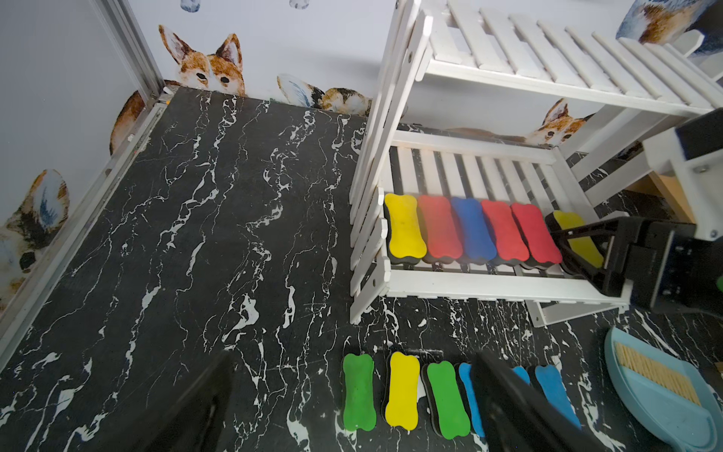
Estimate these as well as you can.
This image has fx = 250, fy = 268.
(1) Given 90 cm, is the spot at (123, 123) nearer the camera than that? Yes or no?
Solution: Yes
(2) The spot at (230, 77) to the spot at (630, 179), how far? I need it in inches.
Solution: Somewhere around 26.6 in.
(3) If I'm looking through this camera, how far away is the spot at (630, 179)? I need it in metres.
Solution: Maybe 0.286 m.
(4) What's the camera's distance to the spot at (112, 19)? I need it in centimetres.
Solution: The camera is 42.4 cm from the spot at (112, 19).
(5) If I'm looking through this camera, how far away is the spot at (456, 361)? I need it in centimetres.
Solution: That's 34.3 cm.
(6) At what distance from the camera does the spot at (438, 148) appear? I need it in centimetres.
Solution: Looks like 33.9 cm.
